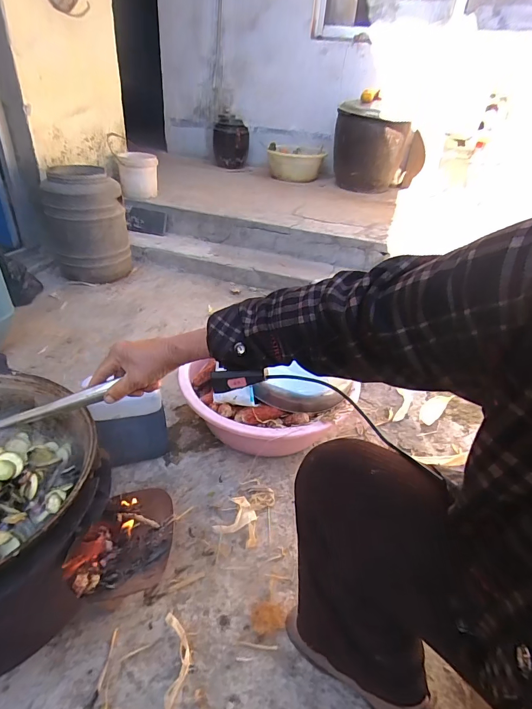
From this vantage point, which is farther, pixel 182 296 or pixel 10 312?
pixel 182 296

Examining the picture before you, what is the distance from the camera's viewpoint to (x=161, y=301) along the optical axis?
1.513 metres

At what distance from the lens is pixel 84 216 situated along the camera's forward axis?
4.815 feet

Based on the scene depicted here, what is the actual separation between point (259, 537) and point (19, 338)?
108.0cm

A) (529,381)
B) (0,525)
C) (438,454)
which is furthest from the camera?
(438,454)

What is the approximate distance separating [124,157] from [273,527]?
1881mm

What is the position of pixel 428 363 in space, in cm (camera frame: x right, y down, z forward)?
(12.2, 0.7, 28.3)

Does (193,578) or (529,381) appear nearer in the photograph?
(529,381)

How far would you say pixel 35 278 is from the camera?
1.513m

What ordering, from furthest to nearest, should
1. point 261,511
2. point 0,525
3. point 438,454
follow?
1. point 438,454
2. point 261,511
3. point 0,525

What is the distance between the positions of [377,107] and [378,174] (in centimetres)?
38.7

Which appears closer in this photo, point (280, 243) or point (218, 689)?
point (218, 689)

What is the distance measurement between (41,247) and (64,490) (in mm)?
1642

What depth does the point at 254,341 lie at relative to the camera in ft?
1.355

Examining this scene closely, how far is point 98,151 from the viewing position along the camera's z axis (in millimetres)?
1834

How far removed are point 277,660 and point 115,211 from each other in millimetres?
1586

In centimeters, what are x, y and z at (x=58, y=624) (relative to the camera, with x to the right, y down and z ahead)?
(-26.1, 34.0, 47.4)

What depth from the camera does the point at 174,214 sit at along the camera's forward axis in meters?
2.002

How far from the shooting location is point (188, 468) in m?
0.886

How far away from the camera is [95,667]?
0.571m

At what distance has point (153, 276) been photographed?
177.8cm

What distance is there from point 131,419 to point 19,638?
0.422m

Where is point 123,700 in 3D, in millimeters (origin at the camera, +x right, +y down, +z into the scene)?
(-209, 506, 551)
